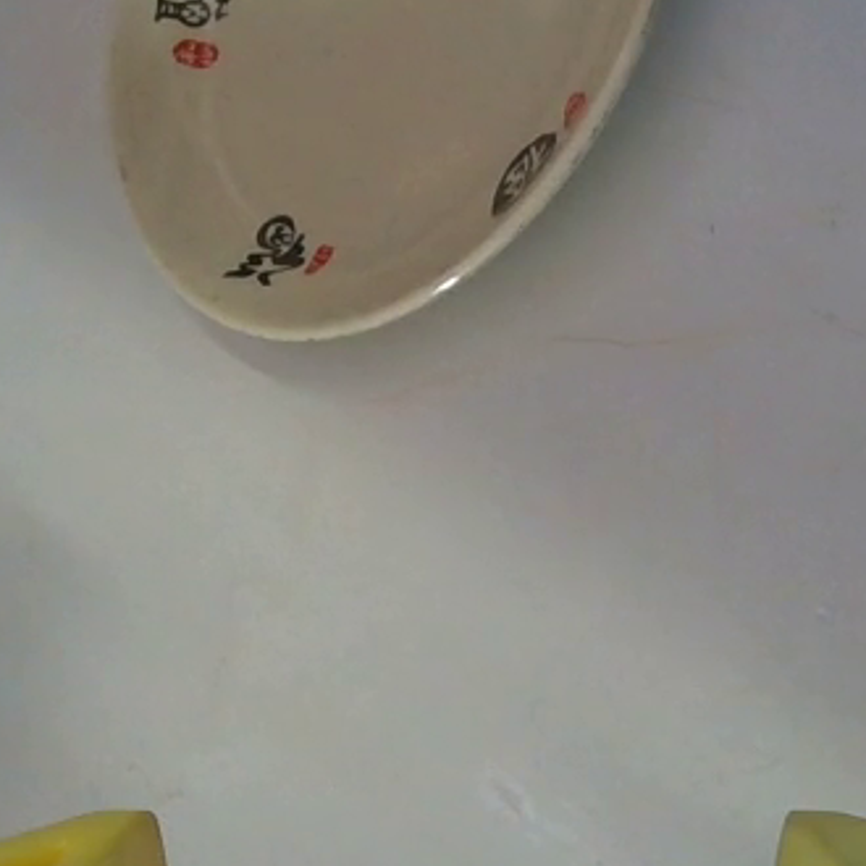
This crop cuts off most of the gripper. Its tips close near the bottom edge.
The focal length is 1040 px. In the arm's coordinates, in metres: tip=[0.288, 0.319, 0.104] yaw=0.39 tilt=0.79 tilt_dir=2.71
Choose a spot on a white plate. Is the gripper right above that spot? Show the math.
White plate: pixel (371, 61)
Spot straight below the gripper: (777, 745)
Offset right in the picture ≈ -0.085 m
Offset up in the picture ≈ 0.138 m
Picture right, in the arm's axes = (cos(yaw), sin(yaw)) = (cos(0.39), sin(0.39)) = (0.925, 0.380)
Picture up, in the arm's axes = (-sin(yaw), cos(yaw)) = (-0.380, 0.925)
Move = offset right · picture right + offset up · picture up = -0.085 · (0.925, 0.380) + 0.138 · (-0.380, 0.925) = (-0.131, 0.095) m
New position = tip + move = (0.288, 0.319) + (-0.131, 0.095) = (0.157, 0.414) m
Distance to move = √((-0.131)² + 0.095²) = 0.162 m
Lined up (within 0.02 m)? 0.162 ≥ 0.02, so no
